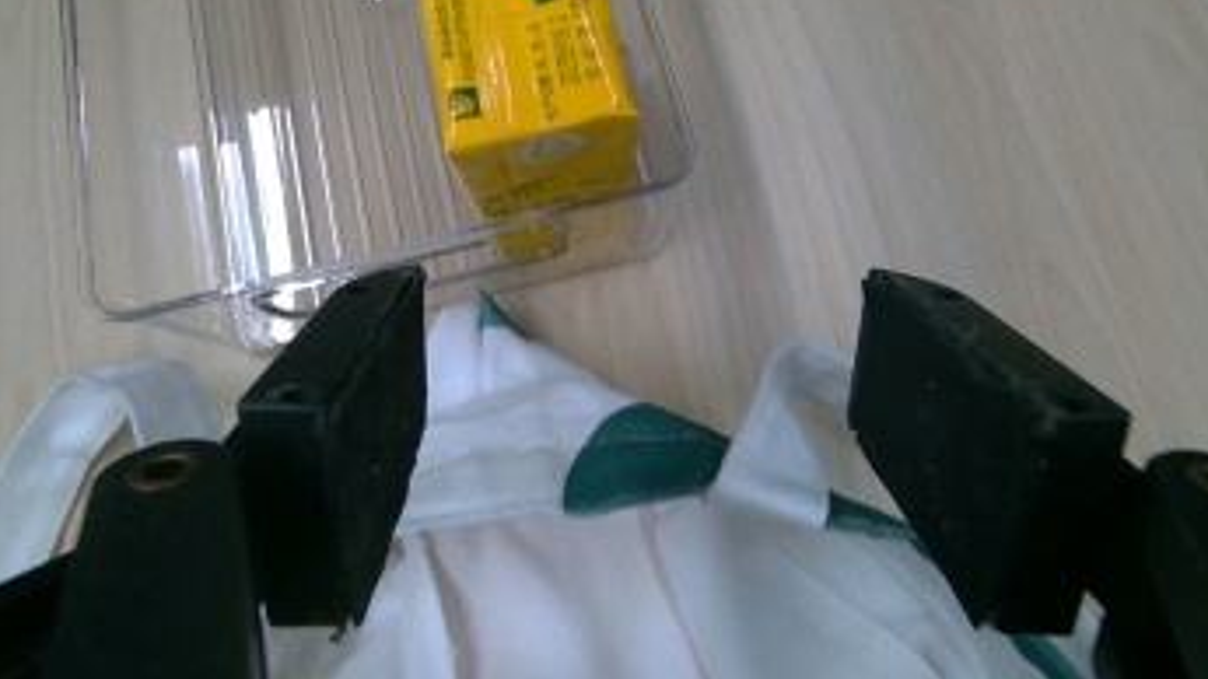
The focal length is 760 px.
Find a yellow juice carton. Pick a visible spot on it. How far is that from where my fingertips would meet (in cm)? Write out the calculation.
Where the fingertips would meet: pixel (626, 306), depth ≈ 11.2 cm
Yellow juice carton: pixel (537, 113), depth ≈ 15.3 cm
Forward = object depth - fingertip depth = 15.3 - 11.2 = 4.1 cm
Right of the fingertips ≈ -1.5 cm
Down from the fingertips ≈ -3.6 cm
Straight-line distance = sqrt(forward^2 + right^2 + down^2) = sqrt(4.1^2 + (-1.5)^2 + (-3.6)^2) = 5.7 cm
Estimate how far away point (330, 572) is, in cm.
7.0
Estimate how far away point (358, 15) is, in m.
0.291
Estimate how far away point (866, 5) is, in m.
0.282
